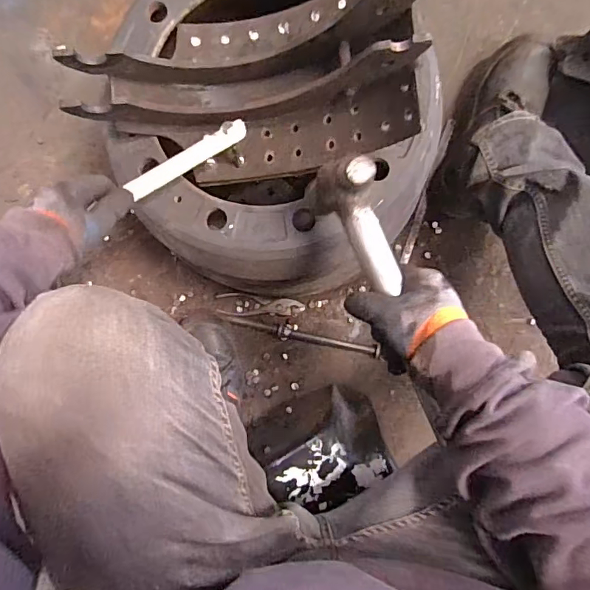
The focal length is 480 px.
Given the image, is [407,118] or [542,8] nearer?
[407,118]

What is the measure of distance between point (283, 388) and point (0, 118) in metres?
0.70

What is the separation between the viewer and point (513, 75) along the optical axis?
28.70 inches

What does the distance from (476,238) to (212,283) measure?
0.45m

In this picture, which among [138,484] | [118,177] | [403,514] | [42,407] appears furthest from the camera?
[118,177]

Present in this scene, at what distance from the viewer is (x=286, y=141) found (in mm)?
595

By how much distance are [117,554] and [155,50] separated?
1.761 ft

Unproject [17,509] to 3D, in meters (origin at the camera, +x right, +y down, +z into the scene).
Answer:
(-0.181, 0.140, 0.315)

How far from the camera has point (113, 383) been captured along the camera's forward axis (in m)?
0.28

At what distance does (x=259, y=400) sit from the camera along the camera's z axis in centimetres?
80.2

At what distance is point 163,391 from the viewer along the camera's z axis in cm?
30.7

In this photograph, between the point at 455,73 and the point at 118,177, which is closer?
the point at 118,177

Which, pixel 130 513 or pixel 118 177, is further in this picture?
pixel 118 177

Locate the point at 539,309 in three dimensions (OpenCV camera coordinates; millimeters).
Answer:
(279, 16, 562)

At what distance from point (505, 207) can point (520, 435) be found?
1.151 ft

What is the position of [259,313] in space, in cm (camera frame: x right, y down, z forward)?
(-5.9, 3.1, 80.3)

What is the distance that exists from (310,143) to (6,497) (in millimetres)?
465

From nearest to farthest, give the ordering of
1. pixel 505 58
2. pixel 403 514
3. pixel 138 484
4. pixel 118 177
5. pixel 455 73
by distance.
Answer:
pixel 138 484, pixel 403 514, pixel 118 177, pixel 505 58, pixel 455 73

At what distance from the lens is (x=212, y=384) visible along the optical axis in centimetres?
36.8

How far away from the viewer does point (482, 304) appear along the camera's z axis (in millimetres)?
810

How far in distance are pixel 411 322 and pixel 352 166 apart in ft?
0.47

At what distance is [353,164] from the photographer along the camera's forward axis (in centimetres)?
41.9

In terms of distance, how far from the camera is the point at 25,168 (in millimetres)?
856
